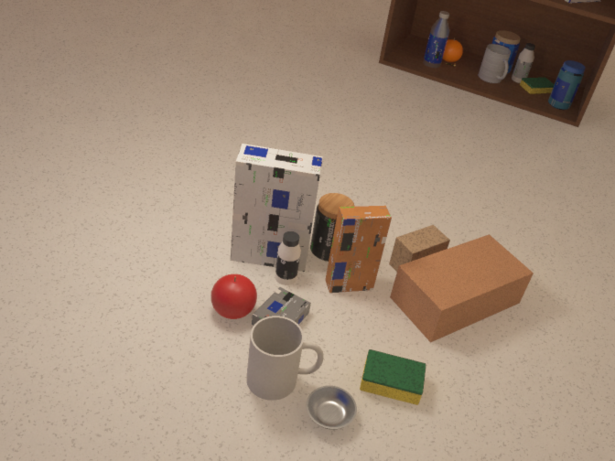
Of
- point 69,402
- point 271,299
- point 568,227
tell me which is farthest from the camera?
point 568,227

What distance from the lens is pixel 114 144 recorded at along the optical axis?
1.508 meters

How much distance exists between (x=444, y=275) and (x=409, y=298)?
0.253 ft

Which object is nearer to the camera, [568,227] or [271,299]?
[271,299]

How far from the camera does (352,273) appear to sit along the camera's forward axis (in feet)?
3.891

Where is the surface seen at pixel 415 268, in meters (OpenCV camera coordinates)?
(0.201, 0.071, 1.163)

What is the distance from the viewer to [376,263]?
1182mm

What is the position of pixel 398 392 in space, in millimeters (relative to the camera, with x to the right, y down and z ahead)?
(148, 264, 1019)

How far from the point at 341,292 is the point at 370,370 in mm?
216

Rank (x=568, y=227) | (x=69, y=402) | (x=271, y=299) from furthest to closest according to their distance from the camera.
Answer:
(x=568, y=227)
(x=271, y=299)
(x=69, y=402)

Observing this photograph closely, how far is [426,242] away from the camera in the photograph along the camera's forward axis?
1.244m

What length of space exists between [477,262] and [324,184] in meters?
0.442

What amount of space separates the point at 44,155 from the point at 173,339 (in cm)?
61.6

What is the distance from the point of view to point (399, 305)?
119.5 centimetres

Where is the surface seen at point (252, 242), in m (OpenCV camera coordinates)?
(-0.105, 0.024, 1.212)

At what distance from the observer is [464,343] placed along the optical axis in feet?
3.761

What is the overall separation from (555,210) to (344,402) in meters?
0.818

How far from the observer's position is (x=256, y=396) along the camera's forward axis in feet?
3.312

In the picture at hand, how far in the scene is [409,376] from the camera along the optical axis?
1031mm

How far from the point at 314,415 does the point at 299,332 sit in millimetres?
131

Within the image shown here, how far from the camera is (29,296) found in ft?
3.669

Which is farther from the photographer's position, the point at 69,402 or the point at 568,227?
the point at 568,227

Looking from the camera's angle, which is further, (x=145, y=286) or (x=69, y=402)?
(x=145, y=286)
